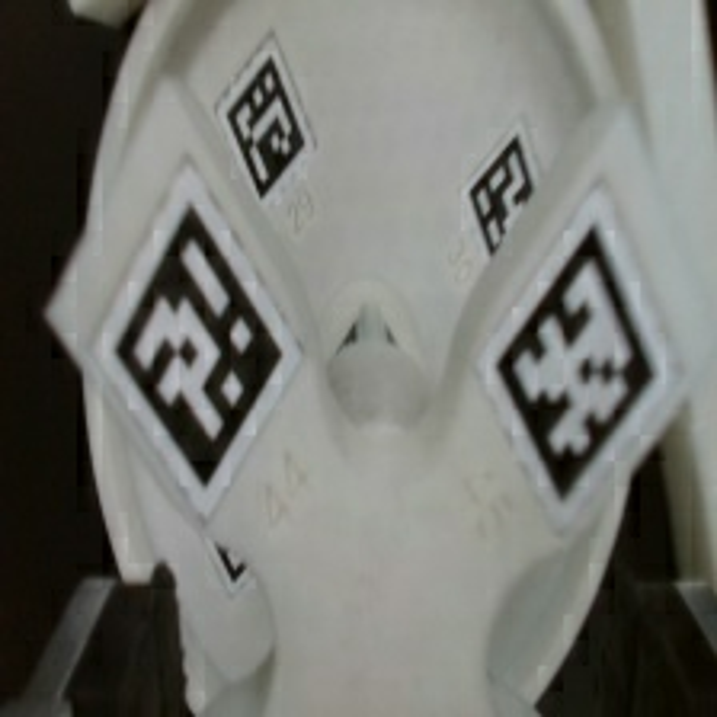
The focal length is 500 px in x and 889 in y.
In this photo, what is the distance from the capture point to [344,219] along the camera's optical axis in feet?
0.606

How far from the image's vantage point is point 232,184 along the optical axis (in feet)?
0.275

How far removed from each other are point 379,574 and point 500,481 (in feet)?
0.078

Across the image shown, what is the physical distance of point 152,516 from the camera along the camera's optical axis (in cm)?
20.0

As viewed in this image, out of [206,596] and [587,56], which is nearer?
[587,56]

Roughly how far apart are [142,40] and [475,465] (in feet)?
0.444

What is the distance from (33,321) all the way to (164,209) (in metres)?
0.147

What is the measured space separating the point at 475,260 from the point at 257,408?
0.121m

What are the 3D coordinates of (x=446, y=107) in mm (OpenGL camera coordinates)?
(29, 49, -179)

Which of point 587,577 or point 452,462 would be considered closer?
point 452,462

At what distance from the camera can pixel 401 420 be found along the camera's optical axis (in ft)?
0.346

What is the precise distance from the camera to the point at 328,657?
0.094 m

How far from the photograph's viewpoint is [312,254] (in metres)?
0.187

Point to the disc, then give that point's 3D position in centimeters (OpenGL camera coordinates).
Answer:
(385, 91), at (0.8, 5.2, -17.8)

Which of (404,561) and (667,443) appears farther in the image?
(667,443)

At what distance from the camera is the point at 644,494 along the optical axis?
0.208 m

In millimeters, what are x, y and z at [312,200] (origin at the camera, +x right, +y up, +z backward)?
(-19, 31, -183)

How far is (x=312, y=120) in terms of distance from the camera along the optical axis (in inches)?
7.03
